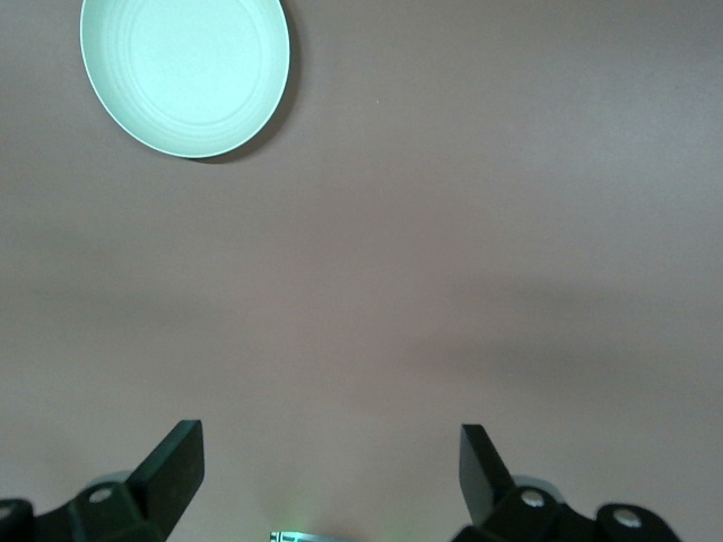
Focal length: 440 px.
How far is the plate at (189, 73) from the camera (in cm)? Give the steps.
Real size ≈ 21.6 cm
Edges: (89, 79), (286, 79)
Size in pixels = 286 - 89 = 197 px
Distance = focal length × real size / size in pixels = 440 × 21.6 / 197 = 48.2 cm
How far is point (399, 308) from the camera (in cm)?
55.3
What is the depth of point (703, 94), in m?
0.482
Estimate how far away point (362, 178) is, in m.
0.517
